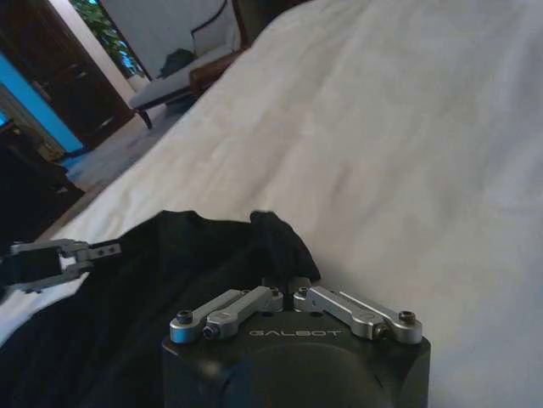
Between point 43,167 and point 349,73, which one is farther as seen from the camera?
point 43,167

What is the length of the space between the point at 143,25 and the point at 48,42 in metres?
1.350

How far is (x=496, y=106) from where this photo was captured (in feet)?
1.049

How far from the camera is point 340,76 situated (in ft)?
1.855

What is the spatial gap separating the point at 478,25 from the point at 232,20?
105.05 inches

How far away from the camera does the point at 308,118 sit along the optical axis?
0.495 meters

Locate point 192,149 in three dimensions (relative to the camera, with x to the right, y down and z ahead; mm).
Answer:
(-142, -111, 628)

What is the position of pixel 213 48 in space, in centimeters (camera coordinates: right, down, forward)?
(-57.6, -169.4, 352.2)

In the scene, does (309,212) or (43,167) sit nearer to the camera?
(309,212)

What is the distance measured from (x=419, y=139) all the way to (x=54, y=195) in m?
3.486

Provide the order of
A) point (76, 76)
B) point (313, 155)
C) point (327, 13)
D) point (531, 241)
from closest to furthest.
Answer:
point (531, 241) < point (313, 155) < point (327, 13) < point (76, 76)

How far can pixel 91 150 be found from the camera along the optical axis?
4.475m

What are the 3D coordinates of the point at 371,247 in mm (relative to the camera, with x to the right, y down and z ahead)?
(86, 33, 274)

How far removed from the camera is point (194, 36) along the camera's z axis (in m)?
3.536

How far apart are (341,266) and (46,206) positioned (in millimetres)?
3462

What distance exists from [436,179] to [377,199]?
53 mm

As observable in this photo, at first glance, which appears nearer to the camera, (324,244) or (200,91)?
(324,244)

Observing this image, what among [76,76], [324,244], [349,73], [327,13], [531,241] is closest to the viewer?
[531,241]

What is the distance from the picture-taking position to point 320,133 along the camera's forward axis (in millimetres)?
445

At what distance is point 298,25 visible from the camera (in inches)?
40.22

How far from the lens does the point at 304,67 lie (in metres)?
0.665

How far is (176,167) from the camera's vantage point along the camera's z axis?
59.5 cm

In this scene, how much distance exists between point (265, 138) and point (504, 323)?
0.382 m
